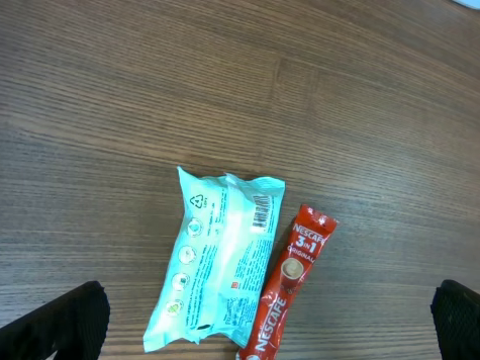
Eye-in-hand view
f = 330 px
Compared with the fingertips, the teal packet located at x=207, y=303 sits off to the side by 4.5 cm to the left.
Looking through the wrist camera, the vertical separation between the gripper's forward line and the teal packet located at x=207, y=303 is 10.5 cm down.
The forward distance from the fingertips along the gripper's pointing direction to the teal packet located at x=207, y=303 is 9.8 cm.
